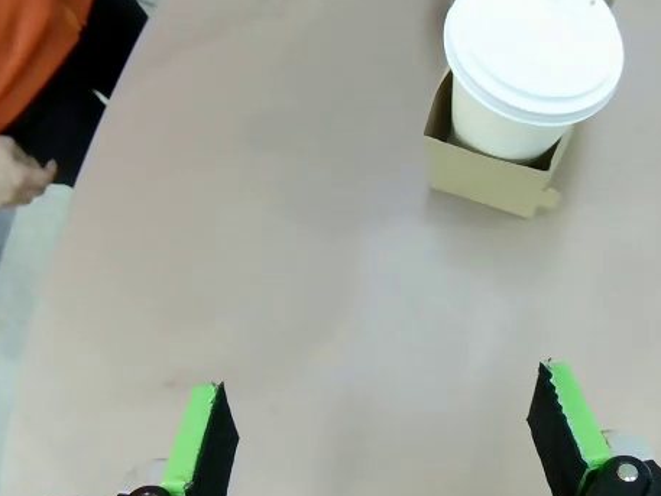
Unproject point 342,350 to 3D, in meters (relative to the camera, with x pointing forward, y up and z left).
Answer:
(0.385, -0.076, -0.008)

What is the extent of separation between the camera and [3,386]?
4.791ft

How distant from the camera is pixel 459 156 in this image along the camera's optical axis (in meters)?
0.321

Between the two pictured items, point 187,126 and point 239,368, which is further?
point 187,126

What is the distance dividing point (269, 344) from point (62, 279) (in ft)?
0.739

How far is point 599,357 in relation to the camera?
33.8 cm

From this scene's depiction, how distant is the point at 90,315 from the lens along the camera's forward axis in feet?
1.461

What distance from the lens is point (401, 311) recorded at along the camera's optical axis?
1.253 ft

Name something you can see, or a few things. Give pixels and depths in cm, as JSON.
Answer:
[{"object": "carrier", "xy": [493, 177], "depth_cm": 32.8}]

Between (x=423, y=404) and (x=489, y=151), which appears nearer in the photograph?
(x=489, y=151)

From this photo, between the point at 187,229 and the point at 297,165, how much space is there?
0.109 m

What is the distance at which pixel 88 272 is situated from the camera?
1.497 ft

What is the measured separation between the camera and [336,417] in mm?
374

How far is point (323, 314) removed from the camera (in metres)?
0.395

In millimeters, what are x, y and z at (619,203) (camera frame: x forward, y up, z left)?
(361, 36, -222)

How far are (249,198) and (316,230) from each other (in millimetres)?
66

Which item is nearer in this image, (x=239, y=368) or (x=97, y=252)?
(x=239, y=368)
